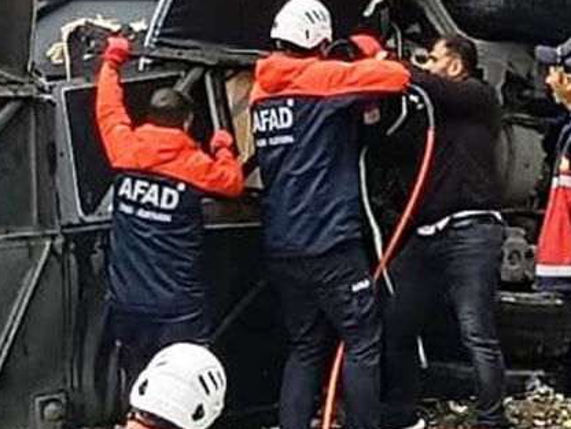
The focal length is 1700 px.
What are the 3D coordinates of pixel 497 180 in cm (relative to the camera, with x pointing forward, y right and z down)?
(679, 85, -13)

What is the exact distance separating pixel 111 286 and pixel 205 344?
1.50 feet

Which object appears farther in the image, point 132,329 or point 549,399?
point 549,399

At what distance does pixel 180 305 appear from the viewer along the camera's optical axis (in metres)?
6.38

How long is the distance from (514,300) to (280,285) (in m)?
1.28

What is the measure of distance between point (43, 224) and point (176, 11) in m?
0.98

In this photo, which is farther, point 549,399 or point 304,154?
point 549,399

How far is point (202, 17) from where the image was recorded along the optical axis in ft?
21.9

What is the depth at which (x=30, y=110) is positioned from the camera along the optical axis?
6.53 meters

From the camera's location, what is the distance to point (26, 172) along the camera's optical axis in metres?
6.54

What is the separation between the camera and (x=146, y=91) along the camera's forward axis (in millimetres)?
6665

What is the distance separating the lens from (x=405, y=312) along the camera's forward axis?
22.3ft

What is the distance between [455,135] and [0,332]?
1.90 meters

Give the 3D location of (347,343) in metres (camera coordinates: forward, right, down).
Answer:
(6.39, 0.23, 0.48)

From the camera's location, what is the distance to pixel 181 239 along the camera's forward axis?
6.37m

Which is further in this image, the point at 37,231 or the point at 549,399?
the point at 549,399

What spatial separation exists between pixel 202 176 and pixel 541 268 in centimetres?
143

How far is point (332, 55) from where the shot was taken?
669 cm

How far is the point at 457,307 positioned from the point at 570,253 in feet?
1.60

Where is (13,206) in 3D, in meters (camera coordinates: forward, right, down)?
(6.51, -1.04, -0.03)

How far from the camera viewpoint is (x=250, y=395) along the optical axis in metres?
7.14
